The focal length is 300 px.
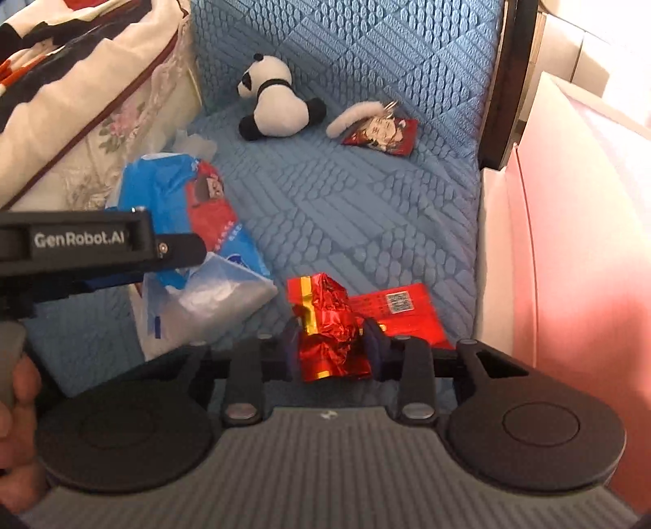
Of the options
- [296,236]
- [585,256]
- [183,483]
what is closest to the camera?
[183,483]

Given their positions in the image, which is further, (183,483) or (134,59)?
(134,59)

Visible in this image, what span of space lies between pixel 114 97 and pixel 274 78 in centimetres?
18.0

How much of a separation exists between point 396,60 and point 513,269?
232 millimetres

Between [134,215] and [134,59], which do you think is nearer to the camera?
[134,215]

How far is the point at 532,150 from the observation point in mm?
207

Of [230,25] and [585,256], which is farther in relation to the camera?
[230,25]

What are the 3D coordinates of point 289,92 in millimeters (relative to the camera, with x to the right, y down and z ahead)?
(-44, -170, 293)

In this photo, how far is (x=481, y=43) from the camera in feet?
0.677

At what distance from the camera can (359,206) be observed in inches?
9.49

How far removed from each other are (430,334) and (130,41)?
0.402 metres

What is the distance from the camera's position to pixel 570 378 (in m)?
0.093

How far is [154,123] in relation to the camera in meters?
0.297

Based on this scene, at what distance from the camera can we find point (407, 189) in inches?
9.81

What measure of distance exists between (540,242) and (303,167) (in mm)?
213

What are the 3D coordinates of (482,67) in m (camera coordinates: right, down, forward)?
(0.146, -0.174, 0.223)

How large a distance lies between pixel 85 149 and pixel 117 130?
0.046 meters

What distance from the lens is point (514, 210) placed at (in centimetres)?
23.1

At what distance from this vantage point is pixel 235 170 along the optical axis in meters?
0.280

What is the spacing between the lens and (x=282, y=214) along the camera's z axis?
239 mm

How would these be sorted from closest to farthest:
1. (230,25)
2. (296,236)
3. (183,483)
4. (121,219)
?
(183,483)
(121,219)
(296,236)
(230,25)

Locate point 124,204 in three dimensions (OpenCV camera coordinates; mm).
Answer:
(-156, -34, 189)

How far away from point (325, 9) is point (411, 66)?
4.31 inches
